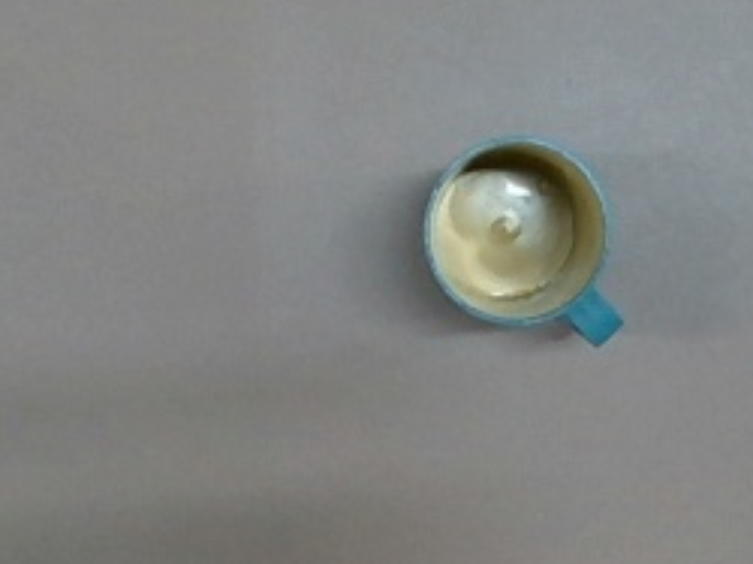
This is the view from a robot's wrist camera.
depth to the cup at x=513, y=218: 0.60 m
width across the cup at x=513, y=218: 0.09 m
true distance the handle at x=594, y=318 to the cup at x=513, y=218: 0.07 m
